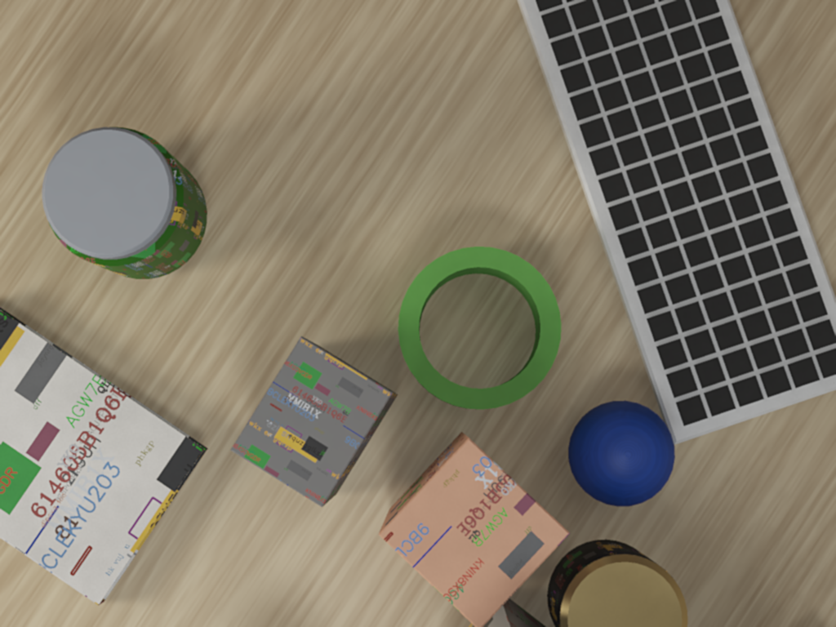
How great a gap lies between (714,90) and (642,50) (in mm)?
53

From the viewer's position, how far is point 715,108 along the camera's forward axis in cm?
100.5

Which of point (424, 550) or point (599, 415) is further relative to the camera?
point (599, 415)

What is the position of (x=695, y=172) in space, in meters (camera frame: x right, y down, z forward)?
(0.179, -0.091, 1.000)

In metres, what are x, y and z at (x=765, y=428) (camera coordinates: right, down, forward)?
(0.226, 0.075, 1.007)

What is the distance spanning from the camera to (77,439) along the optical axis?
3.259ft

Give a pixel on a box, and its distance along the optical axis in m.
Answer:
(471, 531), 0.799 m

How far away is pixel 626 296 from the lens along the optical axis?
999 mm

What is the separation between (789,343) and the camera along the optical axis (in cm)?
99.3

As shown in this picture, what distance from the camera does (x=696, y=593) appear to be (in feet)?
3.283

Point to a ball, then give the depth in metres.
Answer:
(621,453), 0.940 metres

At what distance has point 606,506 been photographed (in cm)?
100.5

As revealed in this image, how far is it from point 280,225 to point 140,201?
5.50 inches

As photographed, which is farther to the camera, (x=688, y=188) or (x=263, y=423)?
(x=688, y=188)

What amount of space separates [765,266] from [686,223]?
0.190ft

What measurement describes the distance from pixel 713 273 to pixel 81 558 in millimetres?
446

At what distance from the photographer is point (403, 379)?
1.011m

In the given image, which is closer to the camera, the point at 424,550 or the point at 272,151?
the point at 424,550

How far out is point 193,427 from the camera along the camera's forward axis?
101.0 centimetres
